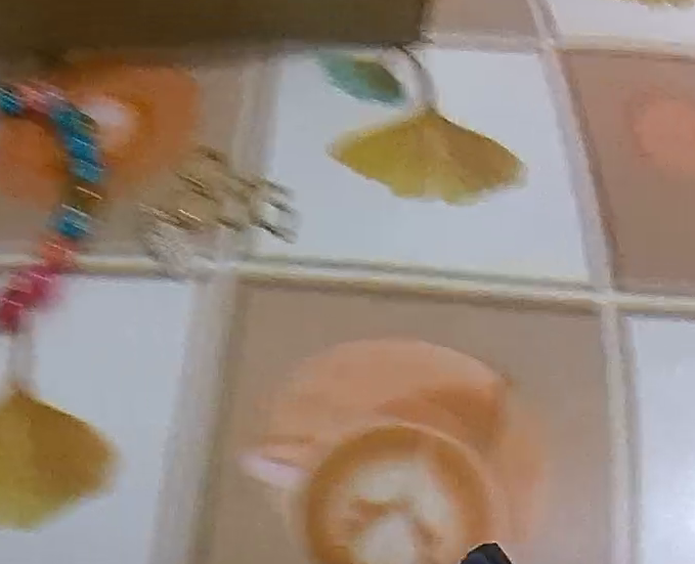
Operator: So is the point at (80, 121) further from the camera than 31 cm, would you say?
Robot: No
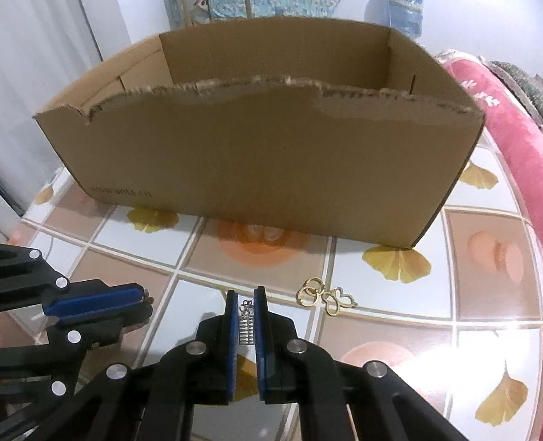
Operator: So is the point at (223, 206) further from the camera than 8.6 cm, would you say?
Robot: Yes
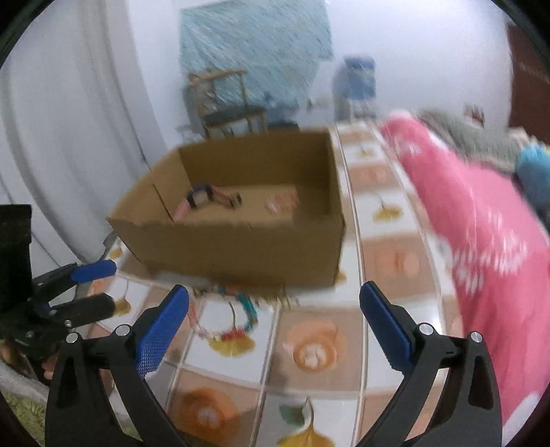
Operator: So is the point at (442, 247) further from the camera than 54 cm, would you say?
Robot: No
